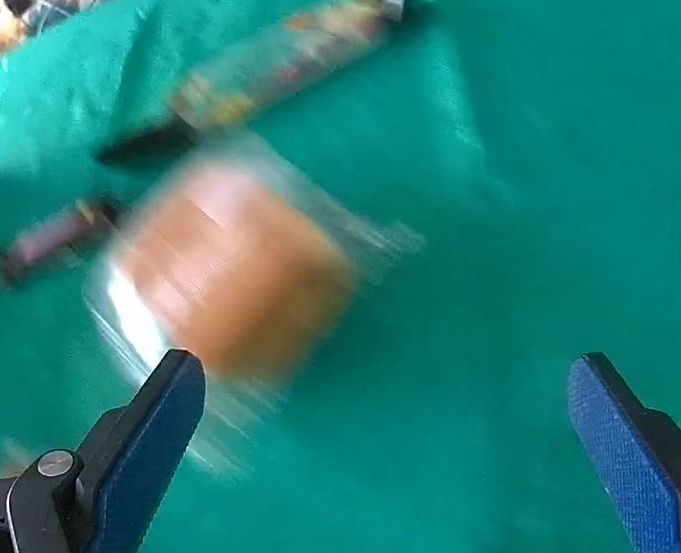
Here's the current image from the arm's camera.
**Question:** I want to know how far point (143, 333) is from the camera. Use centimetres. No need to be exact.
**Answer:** 19

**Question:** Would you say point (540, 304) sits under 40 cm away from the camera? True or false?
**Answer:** true

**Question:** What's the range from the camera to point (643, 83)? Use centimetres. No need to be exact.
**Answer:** 21

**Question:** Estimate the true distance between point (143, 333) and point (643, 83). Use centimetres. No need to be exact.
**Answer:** 26

